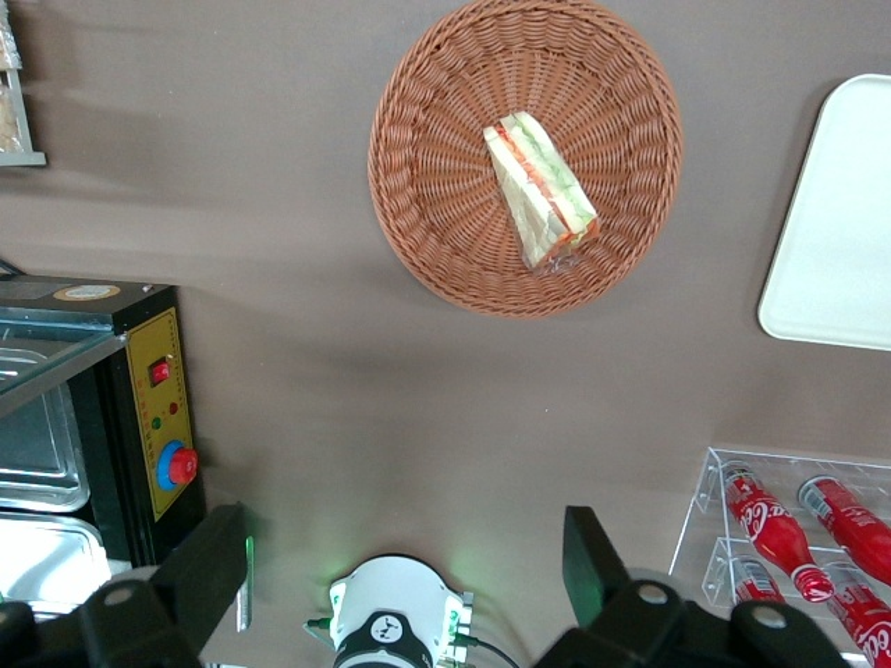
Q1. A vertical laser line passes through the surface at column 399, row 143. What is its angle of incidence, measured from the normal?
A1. Roughly 60 degrees.

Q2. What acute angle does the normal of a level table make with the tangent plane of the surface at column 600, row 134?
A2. Roughly 90 degrees.

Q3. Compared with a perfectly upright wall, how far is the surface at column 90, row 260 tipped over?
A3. Roughly 90 degrees.

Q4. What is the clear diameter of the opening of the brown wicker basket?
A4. Roughly 0.275 meters.

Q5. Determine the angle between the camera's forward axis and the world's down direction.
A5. Roughly 20 degrees.

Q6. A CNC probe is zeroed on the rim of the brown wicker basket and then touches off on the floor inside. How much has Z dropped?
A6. Roughly 0.046 meters.

